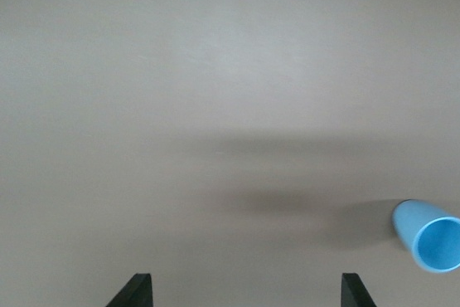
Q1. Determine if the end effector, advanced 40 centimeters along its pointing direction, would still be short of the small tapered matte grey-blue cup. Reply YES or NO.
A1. NO

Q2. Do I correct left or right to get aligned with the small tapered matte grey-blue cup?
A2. Easy: right.

